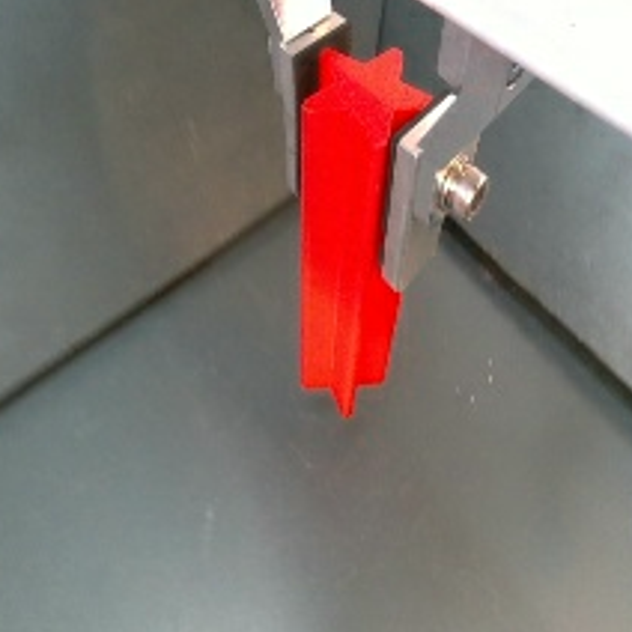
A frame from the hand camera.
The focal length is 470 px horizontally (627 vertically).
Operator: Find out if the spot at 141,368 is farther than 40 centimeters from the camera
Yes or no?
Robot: no
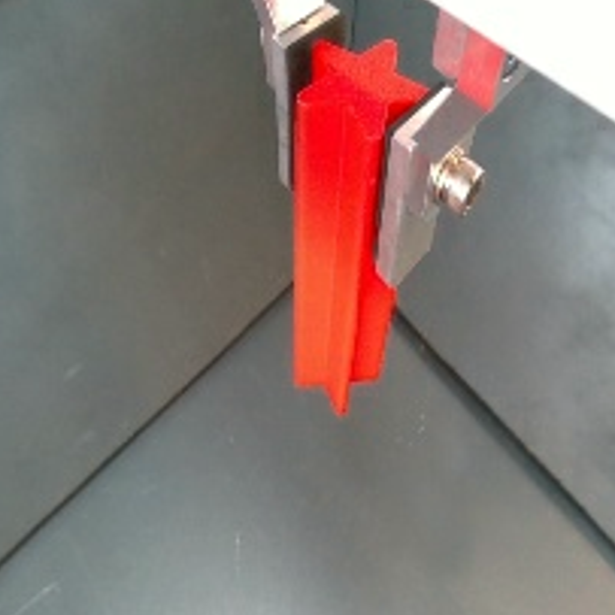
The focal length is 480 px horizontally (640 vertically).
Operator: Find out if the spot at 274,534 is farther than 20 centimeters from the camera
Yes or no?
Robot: yes
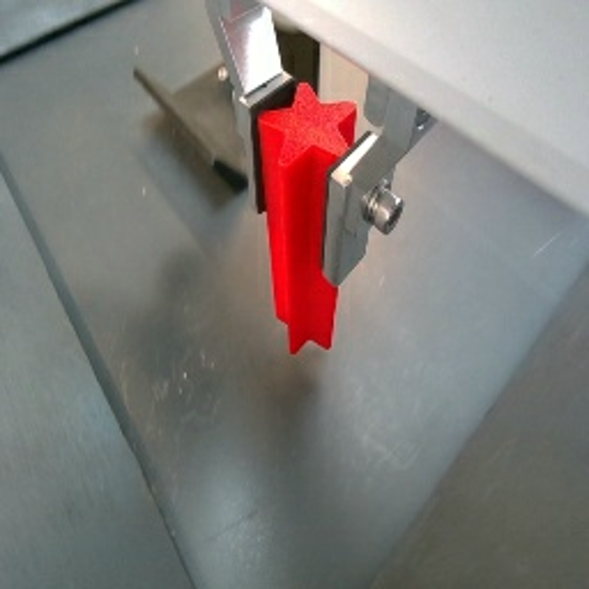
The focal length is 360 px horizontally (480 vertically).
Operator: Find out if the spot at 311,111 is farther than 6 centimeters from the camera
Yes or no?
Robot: yes
